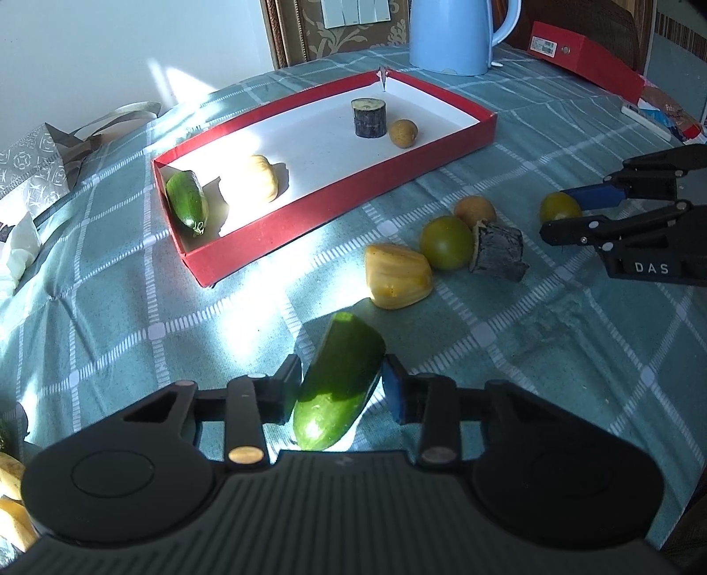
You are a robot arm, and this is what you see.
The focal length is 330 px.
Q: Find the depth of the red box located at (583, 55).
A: Depth: 0.43 m.
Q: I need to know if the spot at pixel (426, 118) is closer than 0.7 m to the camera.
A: yes
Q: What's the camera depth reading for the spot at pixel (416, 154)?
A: It's 0.25 m away.
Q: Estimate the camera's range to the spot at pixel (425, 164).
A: I'd estimate 0.26 m.
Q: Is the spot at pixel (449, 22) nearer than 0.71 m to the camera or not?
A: yes
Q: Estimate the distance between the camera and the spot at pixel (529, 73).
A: It's roughly 0.49 m from the lens.
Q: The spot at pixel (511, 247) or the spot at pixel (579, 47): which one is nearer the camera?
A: It looks like the spot at pixel (511, 247) is nearer.
